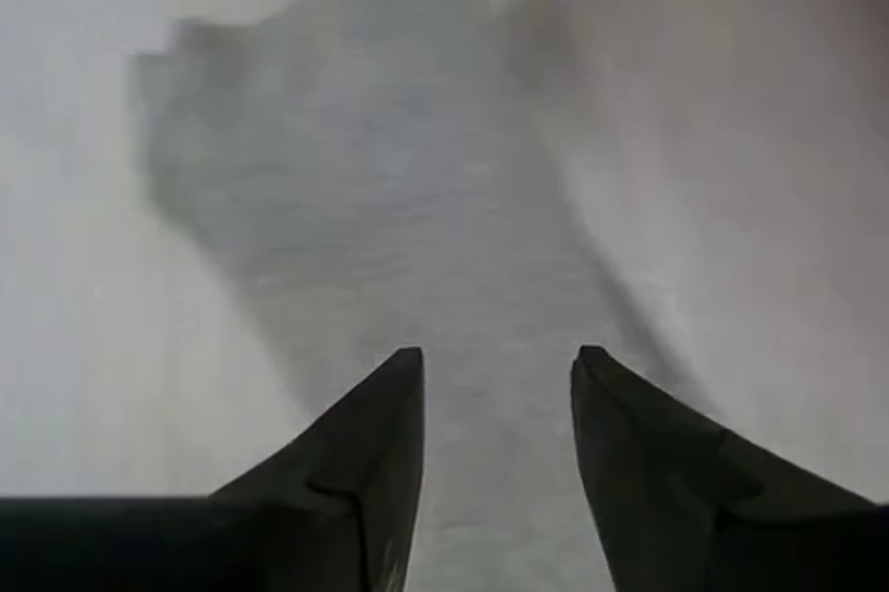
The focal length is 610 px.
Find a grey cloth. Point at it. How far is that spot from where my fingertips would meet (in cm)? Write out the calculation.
Where the fingertips would meet: pixel (497, 377), depth ≈ 10.9 cm
Grey cloth: pixel (352, 169), depth ≈ 23.0 cm
Forward = object depth − fingertip depth = 23.0 − 10.9 = 12.1 cm
Right of the fingertips ≈ -4.3 cm
Down from the fingertips ≈ -5.8 cm
Distance = √(forward² + right² + down²) = √(12.1² + (-4.3)² + (-5.8)²) = 14.1 cm
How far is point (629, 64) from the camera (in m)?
0.25
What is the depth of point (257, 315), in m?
0.21
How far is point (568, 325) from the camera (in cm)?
21.5
